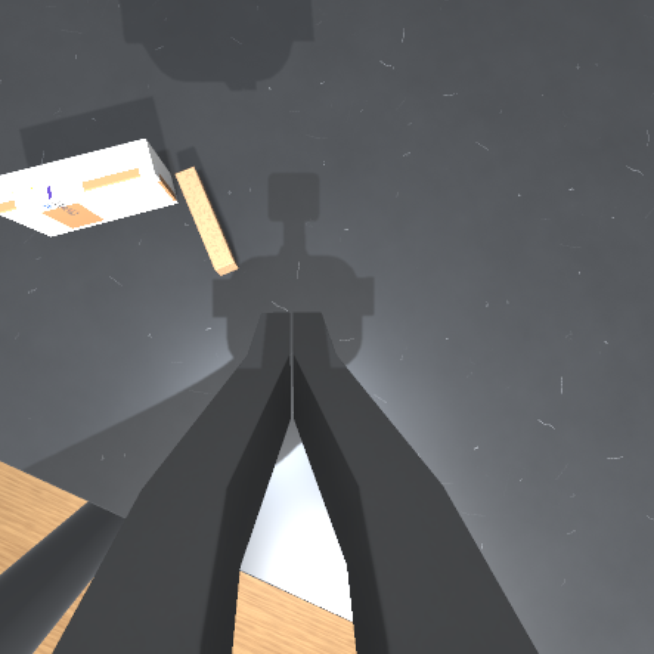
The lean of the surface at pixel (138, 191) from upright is 0°.
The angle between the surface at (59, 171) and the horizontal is 0°.
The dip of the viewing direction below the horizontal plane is 83°.
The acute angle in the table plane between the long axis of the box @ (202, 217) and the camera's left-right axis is 66°.
